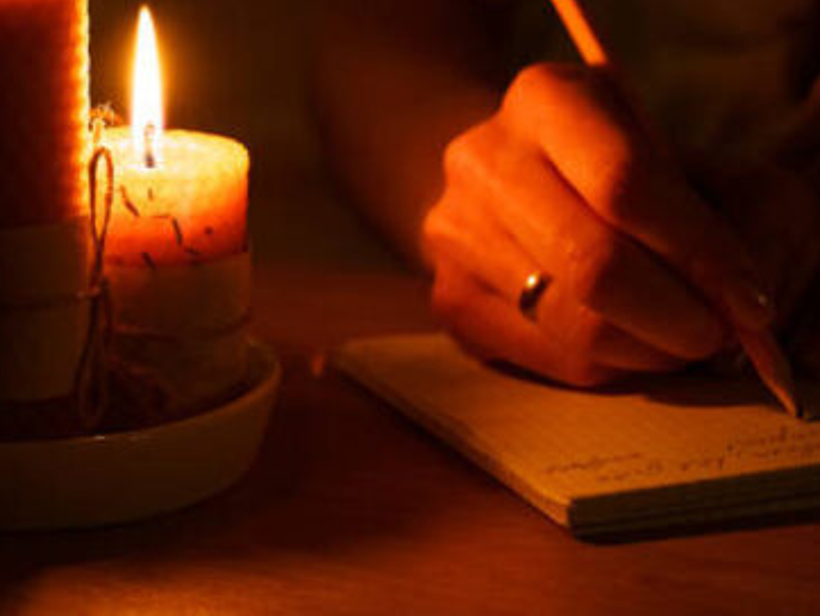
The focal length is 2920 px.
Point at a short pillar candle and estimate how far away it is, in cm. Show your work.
Position in the image: (176, 251)
Edges: (144, 10), (194, 410)
Span in pixels = sqrt((194 - 144)**2 + (410 - 10)**2) = 403 px
Actual span ~ 10.4 cm
Depth = focal length * actual span / span in pixels = 2920 * 10.4 / 403 = 75.4 cm
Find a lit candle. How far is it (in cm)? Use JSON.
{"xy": [14, 144], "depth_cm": 72.8}
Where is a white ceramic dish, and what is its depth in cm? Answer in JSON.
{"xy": [21, 462], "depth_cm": 73.0}
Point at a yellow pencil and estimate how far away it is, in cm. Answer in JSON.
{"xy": [593, 51], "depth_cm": 86.2}
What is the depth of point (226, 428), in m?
0.755
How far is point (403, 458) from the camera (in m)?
0.800
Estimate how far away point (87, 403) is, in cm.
74.5
